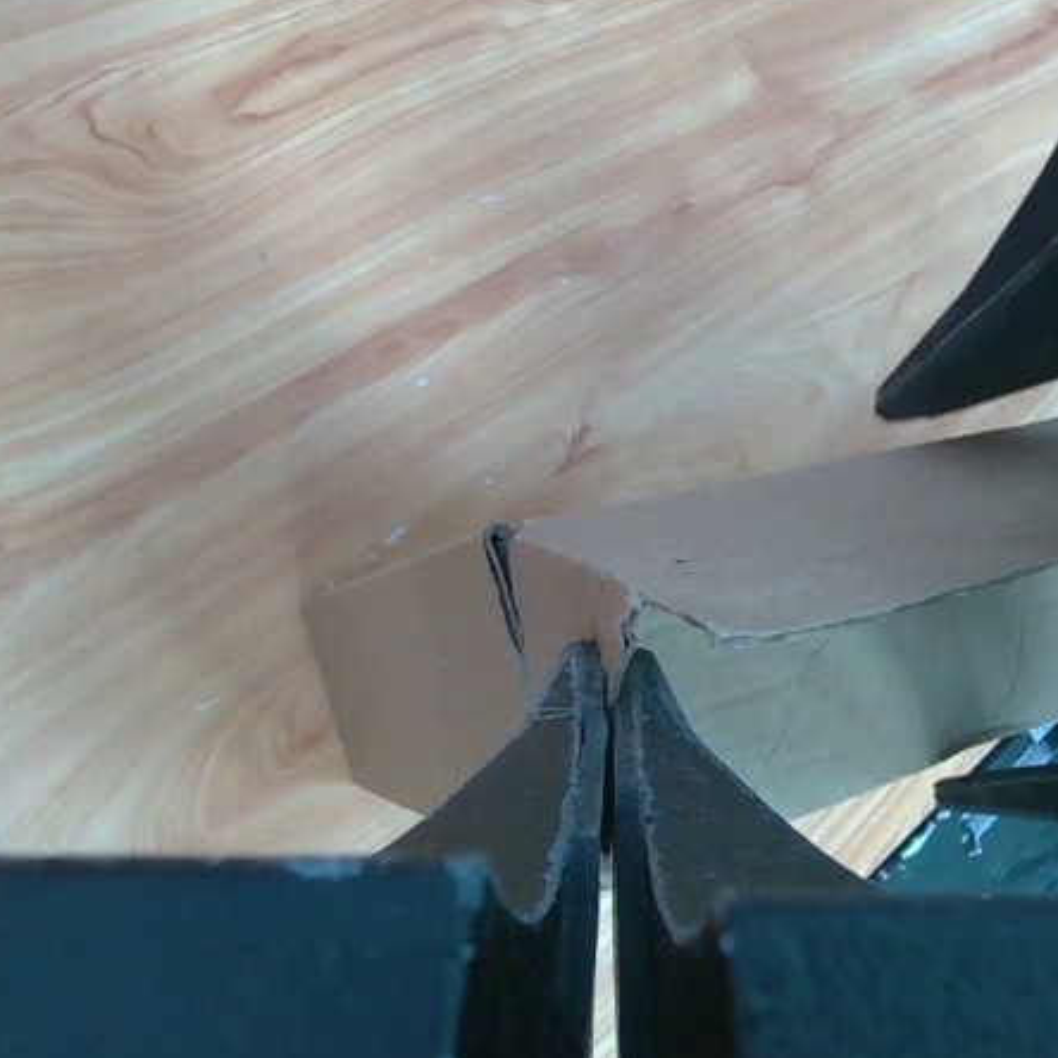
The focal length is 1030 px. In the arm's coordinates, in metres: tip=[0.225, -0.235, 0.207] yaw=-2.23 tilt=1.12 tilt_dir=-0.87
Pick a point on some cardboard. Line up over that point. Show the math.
Cardboard: at (913, 575)
Going straight down, the gripper lands at: (478, 688)
Gap right in the picture ≈ 0.042 m
Gap up in the picture ≈ 0.015 m
Picture right, in the arm's axes = (cos(yaw), sin(yaw)) = (cos(-2.23), sin(-2.23)) = (-0.612, -0.790)
Picture up, in the arm's axes = (-sin(yaw), cos(yaw)) = (0.790, -0.612)
Move = gap right · picture right + gap up · picture up = 0.042 · (-0.612, -0.790) + 0.015 · (0.790, -0.612) = (-0.014, -0.042) m
New position = tip + move = (0.225, -0.235) + (-0.014, -0.042) = (0.211, -0.277) m
Distance to move = √((-0.014)² + (-0.042)²) = 0.044 m
Lined up already (within 0.02 m)? 0.044 ≥ 0.02, so no
